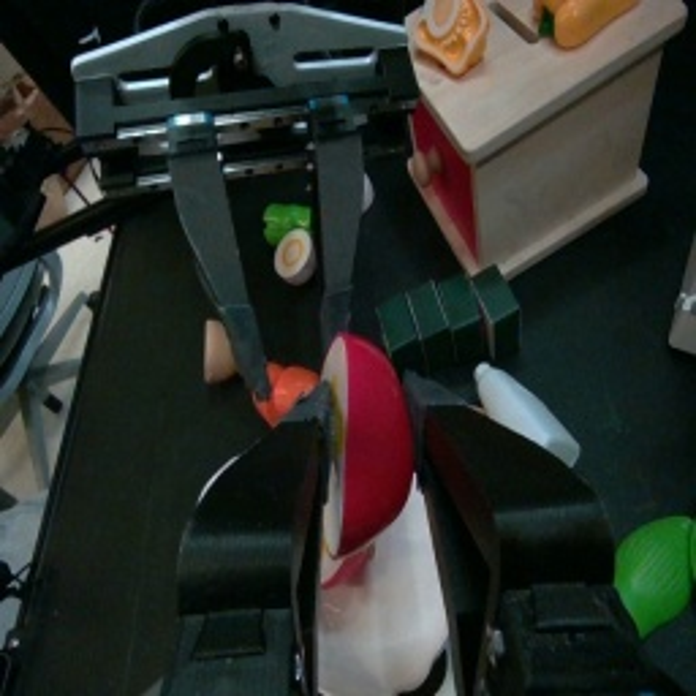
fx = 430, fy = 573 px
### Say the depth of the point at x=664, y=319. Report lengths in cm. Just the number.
27.3

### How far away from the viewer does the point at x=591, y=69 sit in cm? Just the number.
23.7

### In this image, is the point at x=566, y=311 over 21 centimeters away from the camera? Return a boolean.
true

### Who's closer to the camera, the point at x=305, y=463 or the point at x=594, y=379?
point at x=305, y=463

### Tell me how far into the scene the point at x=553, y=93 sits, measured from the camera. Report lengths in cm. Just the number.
23.9

